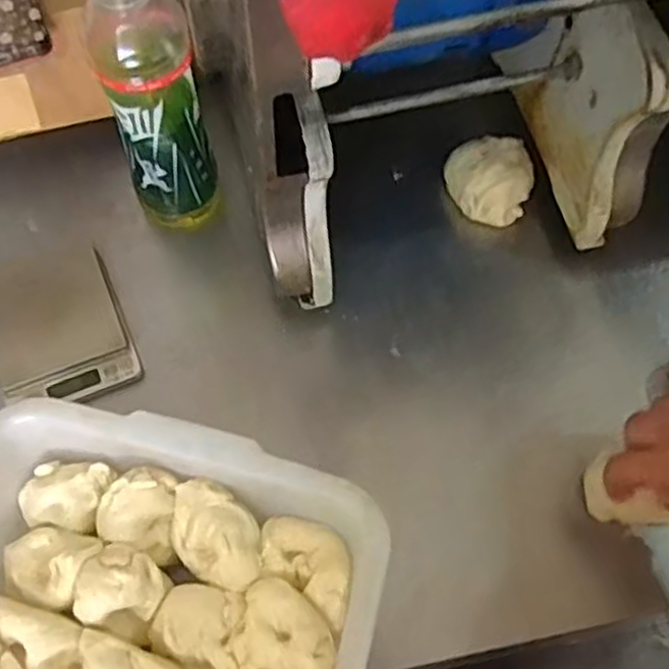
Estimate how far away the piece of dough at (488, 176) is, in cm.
60.7
